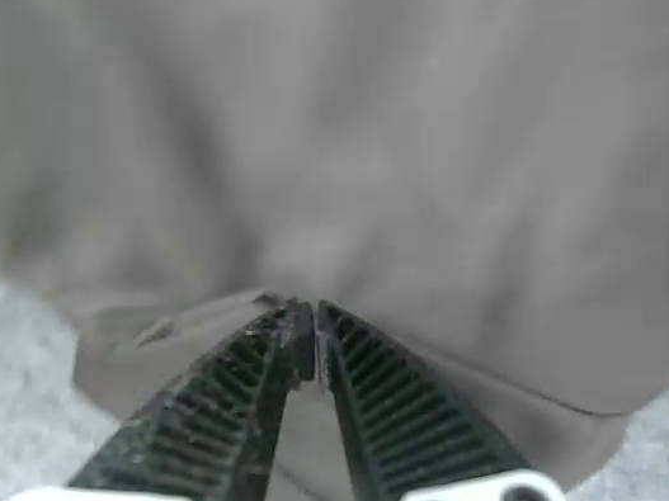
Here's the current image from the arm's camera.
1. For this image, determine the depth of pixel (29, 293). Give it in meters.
That's 0.148 meters.
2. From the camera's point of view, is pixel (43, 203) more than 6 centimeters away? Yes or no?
yes
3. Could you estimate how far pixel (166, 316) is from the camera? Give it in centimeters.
14.8 centimeters, roughly.
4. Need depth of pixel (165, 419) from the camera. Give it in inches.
Looks like 3.7 inches.
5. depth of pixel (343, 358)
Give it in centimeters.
11.1 centimeters from the camera.
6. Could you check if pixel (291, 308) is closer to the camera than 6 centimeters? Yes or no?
no
